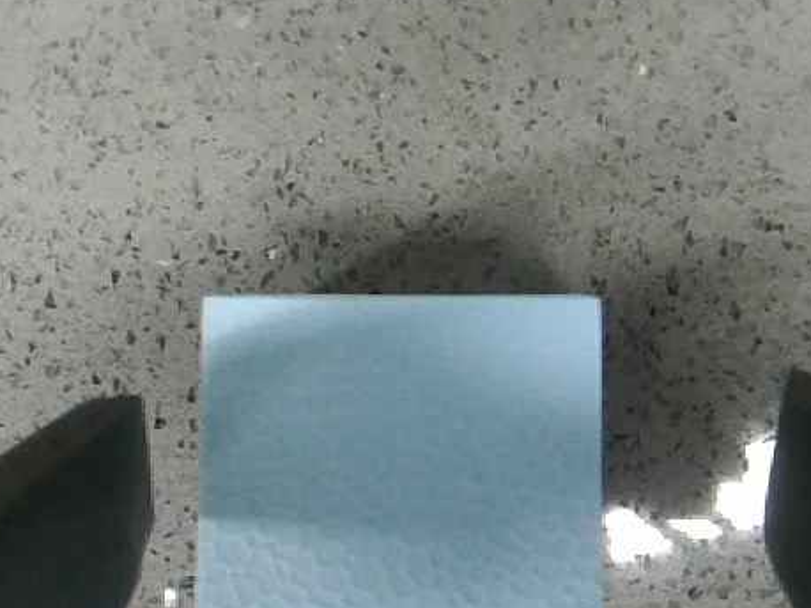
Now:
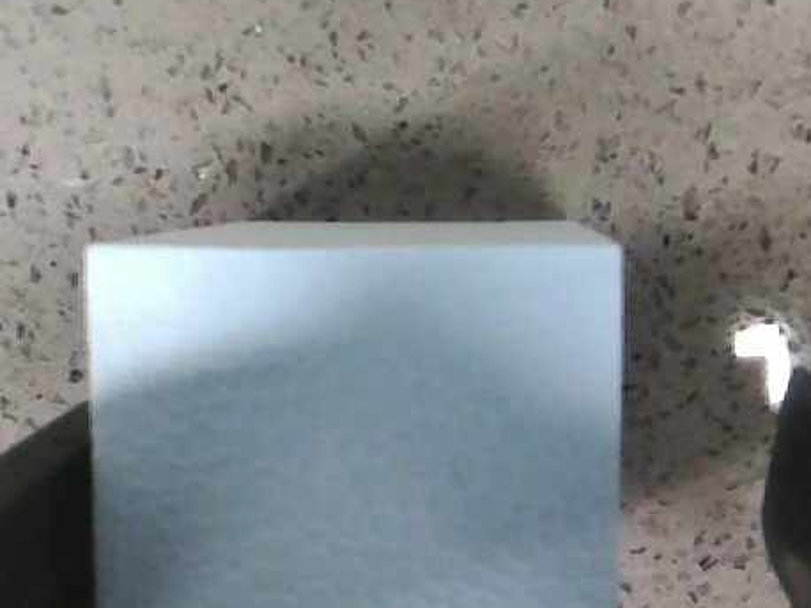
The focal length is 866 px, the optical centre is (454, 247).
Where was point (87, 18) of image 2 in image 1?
[184, 131]
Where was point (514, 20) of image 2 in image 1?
[525, 132]
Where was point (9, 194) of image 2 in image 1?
[113, 271]
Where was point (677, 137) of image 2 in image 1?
[659, 226]
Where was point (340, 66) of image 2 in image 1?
[385, 169]
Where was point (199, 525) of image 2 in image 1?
[278, 513]
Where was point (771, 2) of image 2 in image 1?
[733, 119]
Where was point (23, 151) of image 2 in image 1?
[127, 237]
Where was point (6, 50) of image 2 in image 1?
[118, 156]
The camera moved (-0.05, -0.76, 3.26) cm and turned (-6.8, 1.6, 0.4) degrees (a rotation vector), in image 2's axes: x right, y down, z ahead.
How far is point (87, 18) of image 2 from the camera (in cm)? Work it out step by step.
Match in image 1: (184, 131)
Lens distortion: small
Without the rotation = (184, 131) rotated by (6.8, -1.6, -0.4) degrees = (149, 25)
Disparity in x = 149 − 87 = 62 px
Pixels from centre = 149 − 454 = -305 px
Depth = (focal length × move right − pixels from centre × move ahead) / disparity = (866 × (-0.05) − (-305) × 3.26) / 62 = (-43.3 − (-994.3)) / 62 = 951 / 62 = 15.3 cm
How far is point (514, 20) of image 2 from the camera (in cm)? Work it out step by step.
Match in image 1: (525, 132)
Lens distortion: small
Without the rotation = (525, 132) rotated by (6.8, -1.6, -0.4) degrees = (501, 25)
Disparity in x = 501 − 514 = -13 px
Pixels from centre = 501 − 454 = 47 px
Depth = (focal length × move right − pixels from centre × move ahead) / disparity = (866 × (-0.05) − 47 × 3.26) / (-13) = (-43.3 − 153.22) / (-13) = -196.52 / (-13) = 15.1 cm
